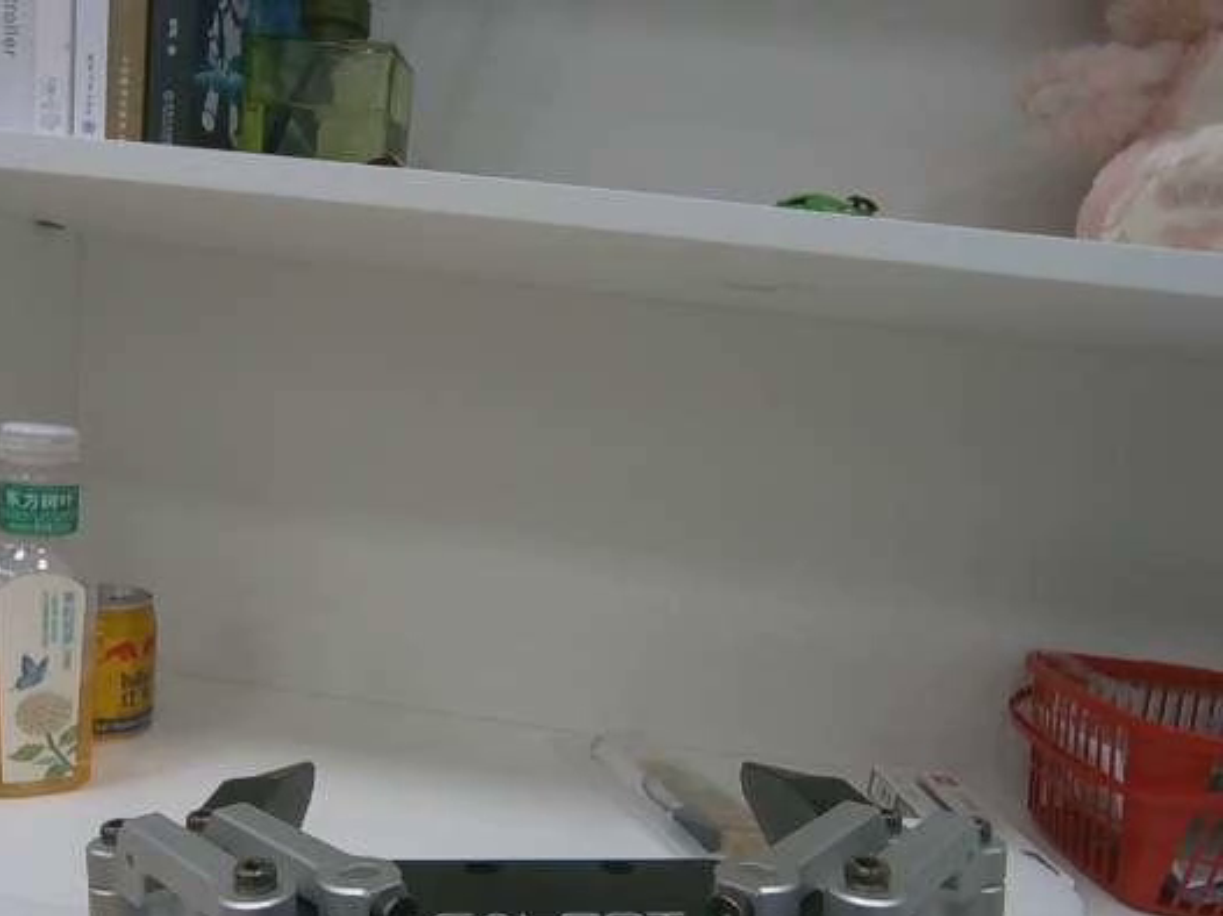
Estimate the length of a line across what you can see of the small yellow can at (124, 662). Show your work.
Physical size ≈ 9.6 cm
Edges: (124, 587), (124, 733)
Apparent size = 733 − 587 = 146 px
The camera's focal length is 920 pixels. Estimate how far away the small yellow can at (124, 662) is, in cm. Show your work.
Distance from the camera = focal length × physical size / apparent size = 920 × 9.6 / 146 = 60.5 cm
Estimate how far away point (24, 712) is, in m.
0.494
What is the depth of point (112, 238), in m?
0.663
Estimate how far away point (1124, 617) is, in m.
0.648
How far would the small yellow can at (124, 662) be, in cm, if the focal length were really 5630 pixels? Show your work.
Distance from the camera = focal length × physical size / apparent size = 5630 × 9.6 / 146 = 370.2 cm
